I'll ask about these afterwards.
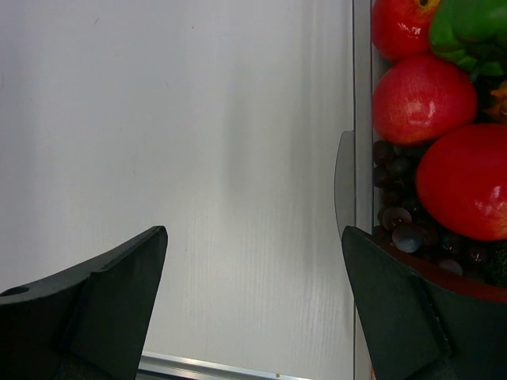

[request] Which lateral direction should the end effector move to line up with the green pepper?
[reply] Right
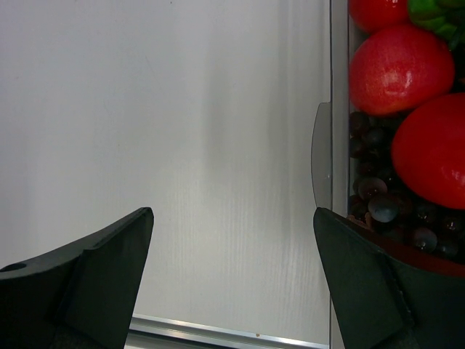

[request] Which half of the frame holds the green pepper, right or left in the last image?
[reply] Right
